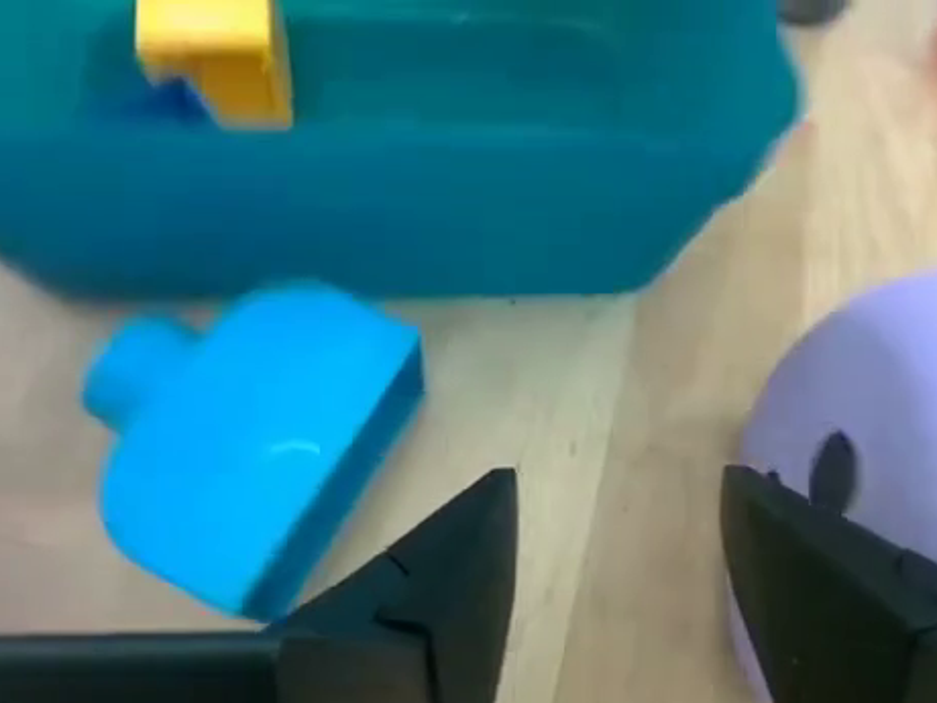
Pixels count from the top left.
Q1. How much should the hand move in the plane normal to the approach direction to point right at the teal bin @ (x=377, y=202)? Round it.
A1. left by 2 inches, up by 2 inches

